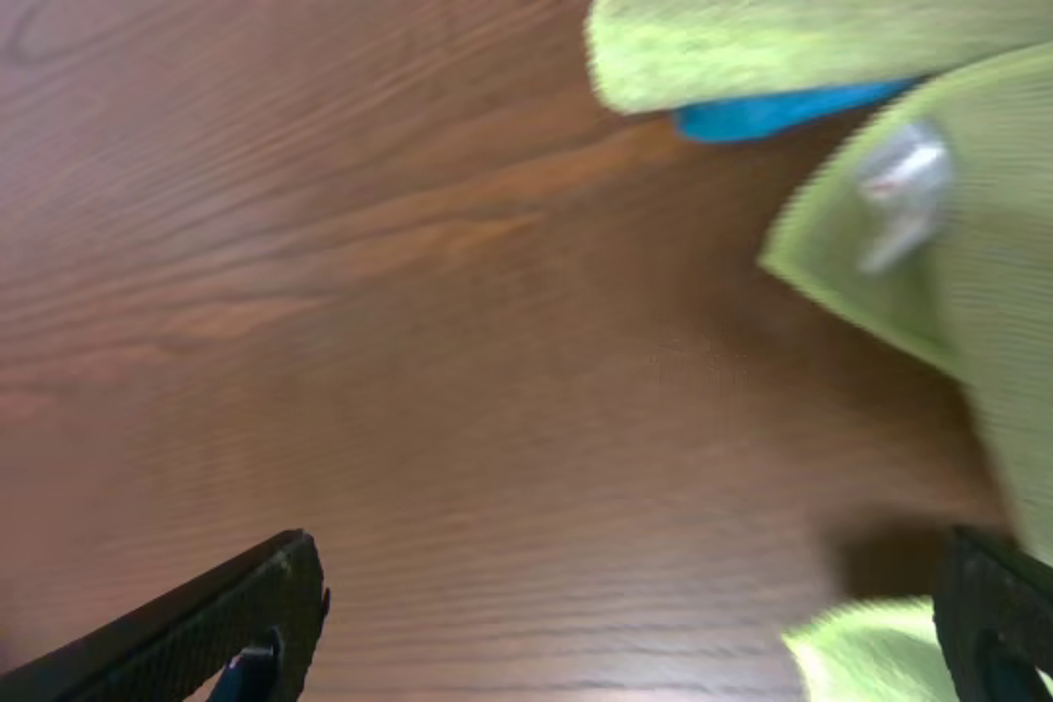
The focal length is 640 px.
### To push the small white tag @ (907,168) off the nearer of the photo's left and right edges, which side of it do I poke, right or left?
Left

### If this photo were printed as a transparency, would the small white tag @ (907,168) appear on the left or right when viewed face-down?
Left

